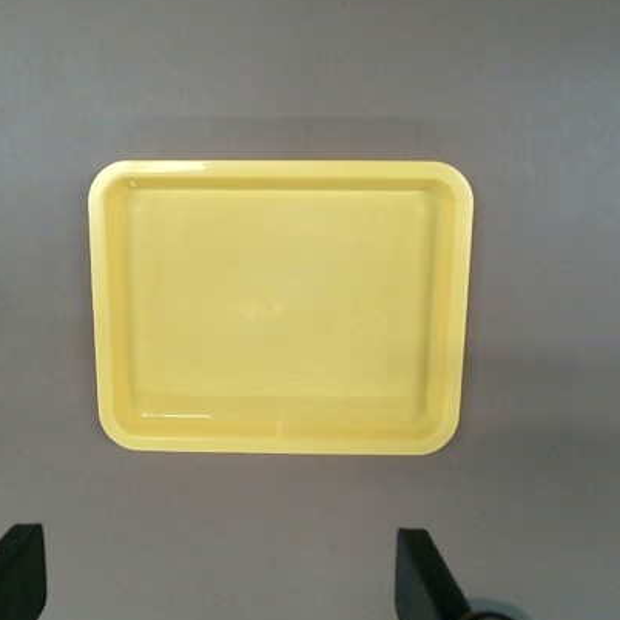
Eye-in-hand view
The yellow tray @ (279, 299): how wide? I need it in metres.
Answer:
Somewhere near 0.332 metres.
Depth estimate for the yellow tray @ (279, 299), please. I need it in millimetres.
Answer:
Roughly 559 millimetres.
